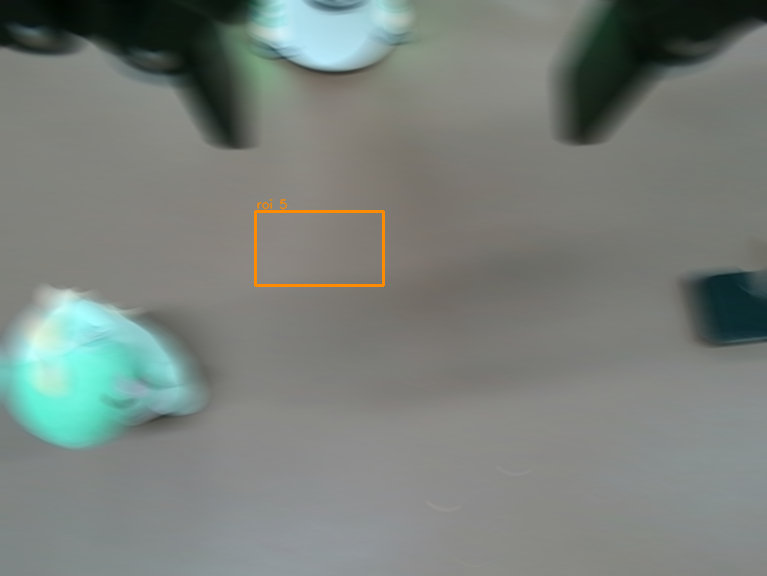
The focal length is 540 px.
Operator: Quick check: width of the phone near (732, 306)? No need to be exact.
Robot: 3 in
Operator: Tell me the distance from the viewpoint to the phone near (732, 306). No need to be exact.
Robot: 24 in
